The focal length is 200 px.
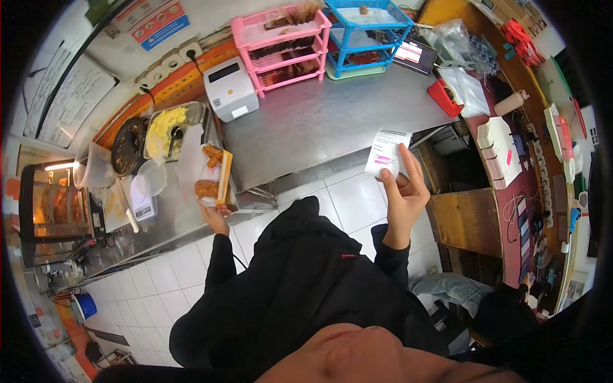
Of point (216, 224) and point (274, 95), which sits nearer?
point (216, 224)

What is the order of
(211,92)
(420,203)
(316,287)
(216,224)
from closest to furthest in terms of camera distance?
(316,287), (420,203), (216,224), (211,92)

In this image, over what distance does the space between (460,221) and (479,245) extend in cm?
22.6

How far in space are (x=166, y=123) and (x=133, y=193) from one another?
34.7 centimetres

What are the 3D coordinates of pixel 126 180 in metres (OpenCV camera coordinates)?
(-0.865, -0.075, 0.660)

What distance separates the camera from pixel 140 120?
2.089ft

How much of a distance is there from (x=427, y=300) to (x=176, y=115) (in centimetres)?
243.7

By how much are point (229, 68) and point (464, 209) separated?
1.493 m

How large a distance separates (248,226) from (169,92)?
3.556ft

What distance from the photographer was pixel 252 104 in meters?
0.710

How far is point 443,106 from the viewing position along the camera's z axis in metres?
0.730

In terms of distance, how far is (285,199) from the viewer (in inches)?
59.68

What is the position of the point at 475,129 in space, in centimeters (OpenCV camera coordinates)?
(92.4, -35.8, 71.3)

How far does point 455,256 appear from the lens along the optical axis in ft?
4.162

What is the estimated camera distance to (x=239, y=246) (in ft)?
4.885

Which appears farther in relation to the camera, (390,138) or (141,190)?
(141,190)

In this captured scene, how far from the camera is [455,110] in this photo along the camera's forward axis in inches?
27.79

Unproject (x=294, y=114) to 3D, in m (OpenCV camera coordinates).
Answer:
(-0.043, -0.347, 0.786)

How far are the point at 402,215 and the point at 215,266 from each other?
471 millimetres

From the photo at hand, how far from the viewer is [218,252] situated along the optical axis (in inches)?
19.94

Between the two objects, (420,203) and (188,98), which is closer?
(420,203)

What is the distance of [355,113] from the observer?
0.768 m

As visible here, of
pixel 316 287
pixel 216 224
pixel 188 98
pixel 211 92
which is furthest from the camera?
pixel 188 98
